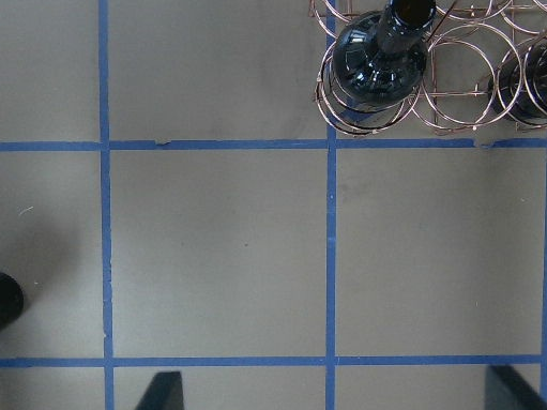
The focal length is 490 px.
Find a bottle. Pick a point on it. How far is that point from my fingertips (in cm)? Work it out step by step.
Where the fingertips would meet: at (331, 379), depth ≈ 16.0 cm
Bottle: at (380, 49), depth ≈ 34.0 cm
Forward = object depth - fingertip depth = 34.0 - 16.0 = 18.0 cm
Right of the fingertips ≈ 4.6 cm
Down from the fingertips ≈ -15.9 cm
Total distance = √(forward² + right² + down²) = √(18.0² + 4.6² + (-15.9)²) = 24.5 cm
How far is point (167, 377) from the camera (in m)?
0.139
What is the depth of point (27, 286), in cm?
54.2
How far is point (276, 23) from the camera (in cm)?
52.9
